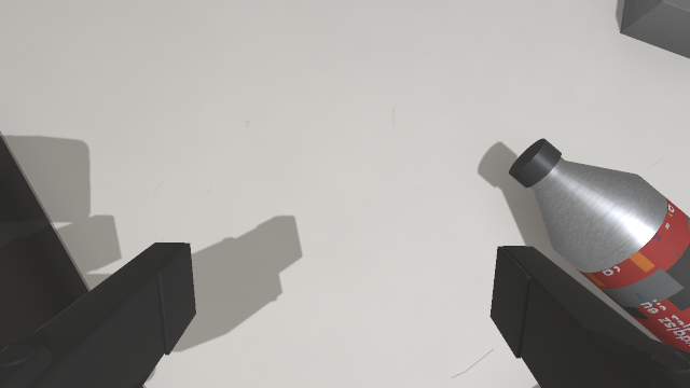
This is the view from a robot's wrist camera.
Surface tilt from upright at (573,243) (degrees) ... 12
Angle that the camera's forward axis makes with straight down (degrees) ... 15
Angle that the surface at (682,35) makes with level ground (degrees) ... 90
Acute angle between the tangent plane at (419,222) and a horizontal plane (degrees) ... 0
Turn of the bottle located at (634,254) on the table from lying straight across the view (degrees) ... 40
